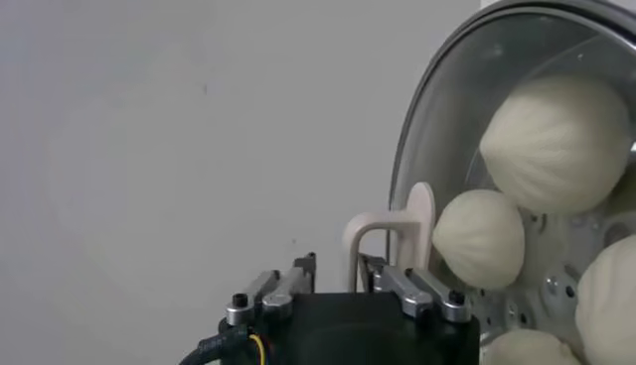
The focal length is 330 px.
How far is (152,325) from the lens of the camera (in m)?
0.523

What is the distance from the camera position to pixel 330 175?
501 millimetres

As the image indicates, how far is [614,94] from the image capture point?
165 millimetres

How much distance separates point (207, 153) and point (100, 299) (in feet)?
0.967

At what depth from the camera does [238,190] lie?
49.8 centimetres

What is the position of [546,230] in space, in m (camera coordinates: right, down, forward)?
(0.150, 0.030, 0.216)

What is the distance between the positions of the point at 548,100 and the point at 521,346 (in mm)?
144

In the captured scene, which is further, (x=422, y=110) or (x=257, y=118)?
(x=257, y=118)

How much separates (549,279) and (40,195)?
644 mm

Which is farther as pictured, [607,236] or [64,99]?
[64,99]

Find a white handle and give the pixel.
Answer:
(420, 215)

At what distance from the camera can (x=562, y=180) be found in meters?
0.165

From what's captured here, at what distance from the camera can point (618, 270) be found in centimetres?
12.7

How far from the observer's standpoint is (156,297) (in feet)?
1.697

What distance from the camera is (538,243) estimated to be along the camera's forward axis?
22.2cm

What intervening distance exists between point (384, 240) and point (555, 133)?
37.6 centimetres

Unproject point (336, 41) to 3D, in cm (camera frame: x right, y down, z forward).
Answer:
(2.2, -21.0, 47.3)
